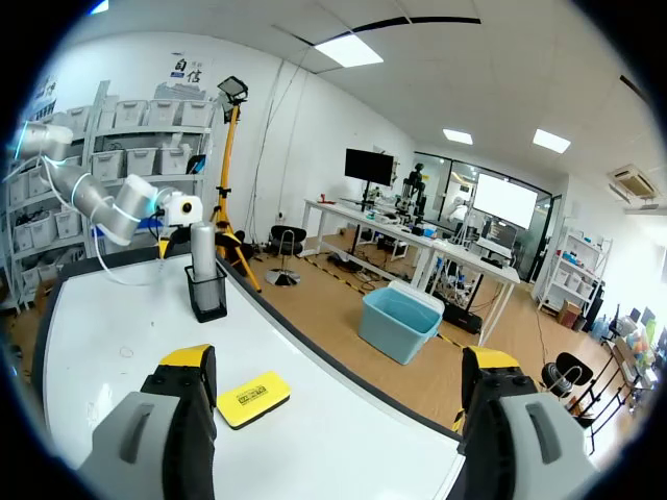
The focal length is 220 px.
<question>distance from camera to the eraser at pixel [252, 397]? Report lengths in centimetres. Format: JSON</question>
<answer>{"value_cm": 23.8}</answer>
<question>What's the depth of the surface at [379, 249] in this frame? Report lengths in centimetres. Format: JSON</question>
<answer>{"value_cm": 387.2}</answer>
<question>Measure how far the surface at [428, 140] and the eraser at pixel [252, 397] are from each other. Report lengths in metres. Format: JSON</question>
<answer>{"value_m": 6.046}</answer>
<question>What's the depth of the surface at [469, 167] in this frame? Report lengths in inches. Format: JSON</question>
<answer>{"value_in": 179.6}</answer>
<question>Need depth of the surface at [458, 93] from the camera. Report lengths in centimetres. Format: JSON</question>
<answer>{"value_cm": 207.1}</answer>
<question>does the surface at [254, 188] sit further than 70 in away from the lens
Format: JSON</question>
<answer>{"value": true}</answer>
